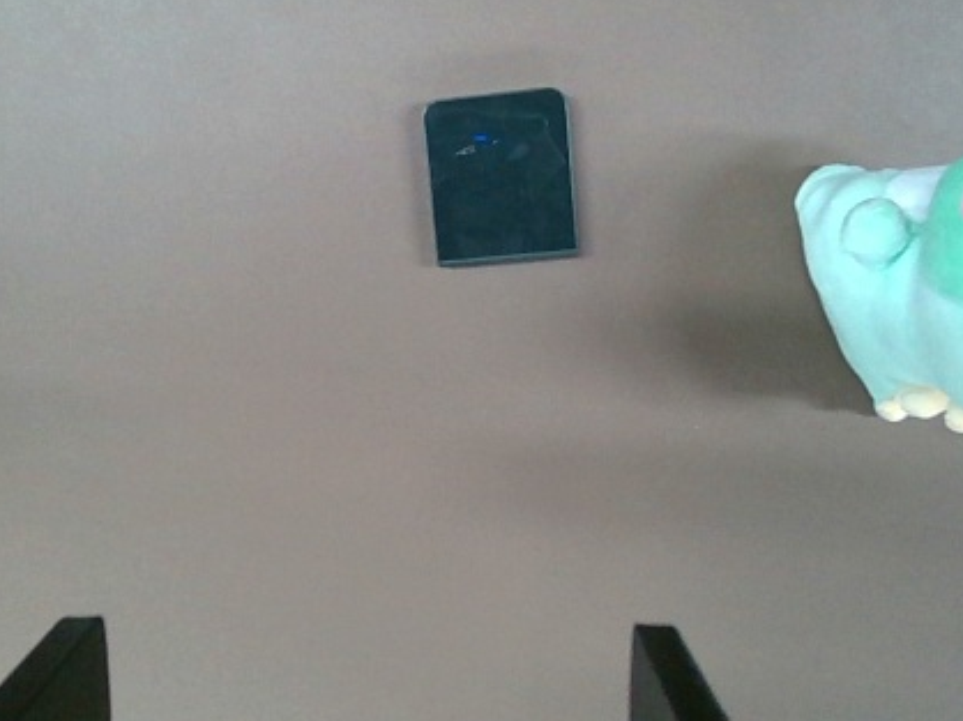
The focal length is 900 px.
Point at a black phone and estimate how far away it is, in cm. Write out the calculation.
Location: (494, 146)
Opposite edges: (494, 95), (509, 258)
Size in pixels = √((509 - 494)² + (258 - 95)²) = 164 px
Real size ≈ 8.3 cm
Distance = focal length × real size / size in pixels = 900 × 8.3 / 164 = 45.5 cm
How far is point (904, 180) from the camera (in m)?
0.377
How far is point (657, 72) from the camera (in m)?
0.447
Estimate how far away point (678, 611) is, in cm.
50.2
